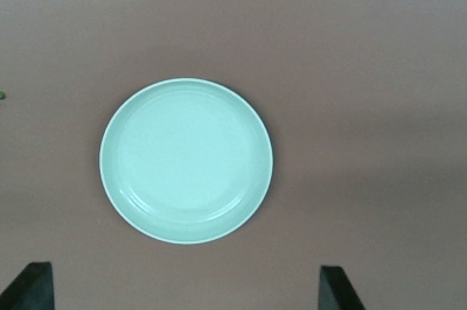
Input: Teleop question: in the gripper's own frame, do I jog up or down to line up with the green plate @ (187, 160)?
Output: It's down in the gripper's frame.
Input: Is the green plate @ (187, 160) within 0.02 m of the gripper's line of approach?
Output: No.
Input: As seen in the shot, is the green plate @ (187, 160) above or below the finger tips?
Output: In the shot, the green plate @ (187, 160) is above the finger tips.
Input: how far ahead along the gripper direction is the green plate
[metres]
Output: 0.373 m in the pointing direction.
